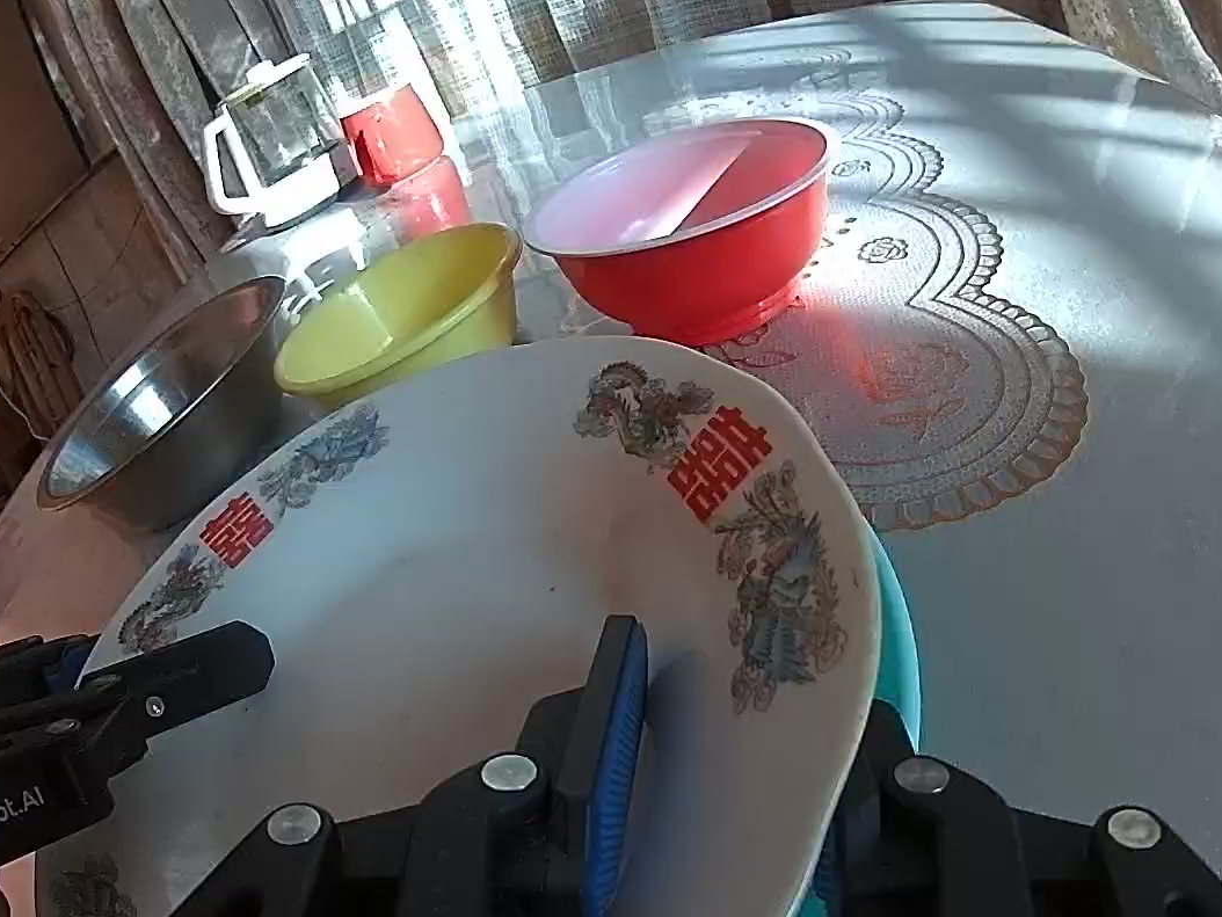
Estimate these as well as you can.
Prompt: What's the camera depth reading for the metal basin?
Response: 23.5 cm.

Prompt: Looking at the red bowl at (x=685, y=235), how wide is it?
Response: 8.8 cm.

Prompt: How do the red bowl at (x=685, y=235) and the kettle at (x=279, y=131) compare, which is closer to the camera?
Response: The red bowl.

